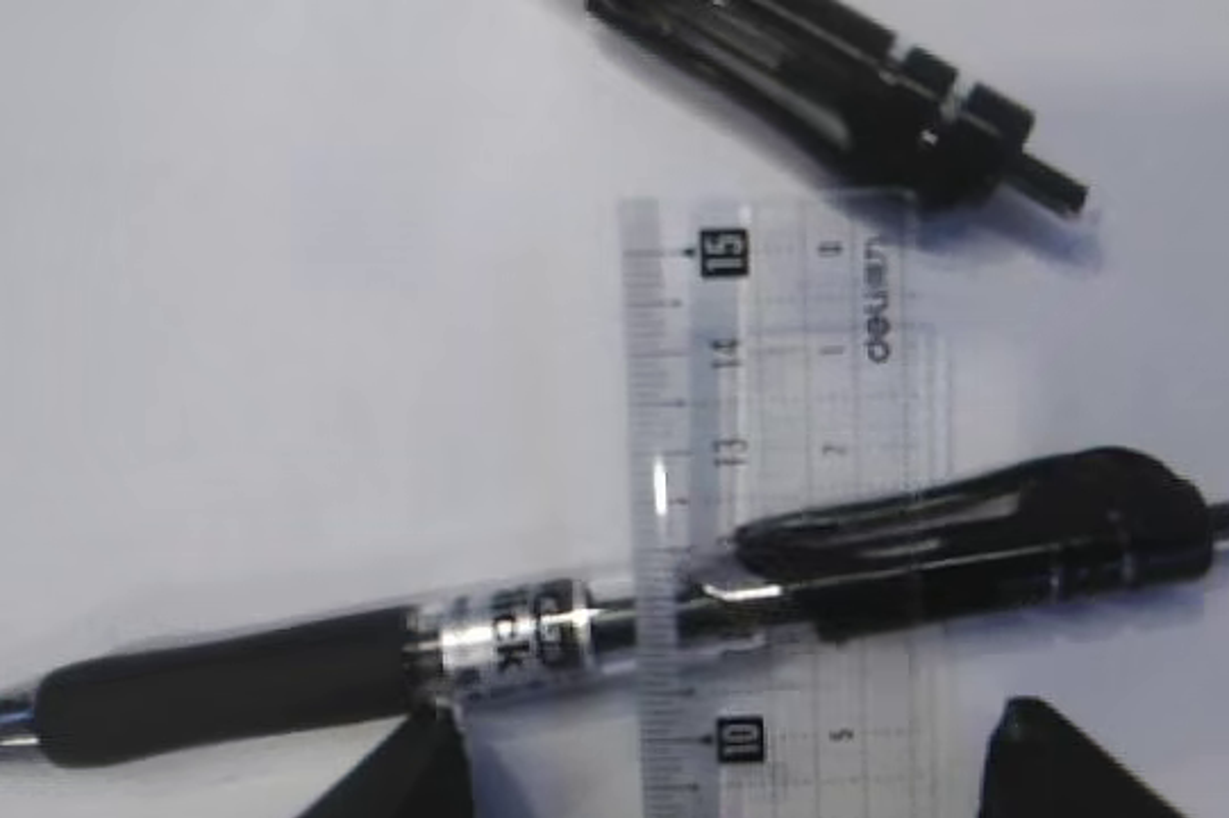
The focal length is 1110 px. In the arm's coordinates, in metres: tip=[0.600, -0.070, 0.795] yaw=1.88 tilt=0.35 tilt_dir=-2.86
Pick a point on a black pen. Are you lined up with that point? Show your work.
Black pen: at (684, 601)
Going straight down, the gripper lands at: (719, 725)
Offset right in the image: about -0.004 m
Offset up in the image: about 0.015 m
Image right, in the arm's axes = (cos(yaw), sin(yaw)) = (cos(1.88), sin(1.88)) = (-0.304, 0.953)
Image up, in the arm's axes = (-sin(yaw), cos(yaw)) = (-0.953, -0.304)
Move = offset right * image right + offset up * image up = -0.004 * (-0.304, 0.953) + 0.015 * (-0.953, -0.304) = (-0.013, -0.008) m
New position = tip + move = (0.600, -0.070) + (-0.013, -0.008) = (0.587, -0.078) m
Length of the move = sqrt((-0.013)^2 + (-0.008)^2) = 0.015 m
Lined up (within 0.02 m)? 0.015 < 0.02, so yes
